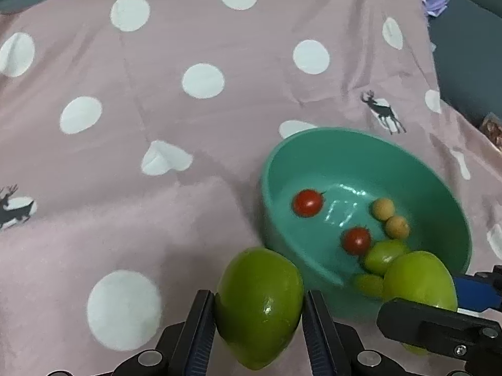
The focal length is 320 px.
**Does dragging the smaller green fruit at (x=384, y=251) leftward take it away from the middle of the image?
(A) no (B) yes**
A

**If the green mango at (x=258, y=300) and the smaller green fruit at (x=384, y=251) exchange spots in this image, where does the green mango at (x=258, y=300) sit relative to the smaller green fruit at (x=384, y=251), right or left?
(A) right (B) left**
A

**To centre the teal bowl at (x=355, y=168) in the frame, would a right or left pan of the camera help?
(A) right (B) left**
A

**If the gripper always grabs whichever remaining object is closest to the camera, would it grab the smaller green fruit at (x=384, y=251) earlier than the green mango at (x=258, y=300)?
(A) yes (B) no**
B

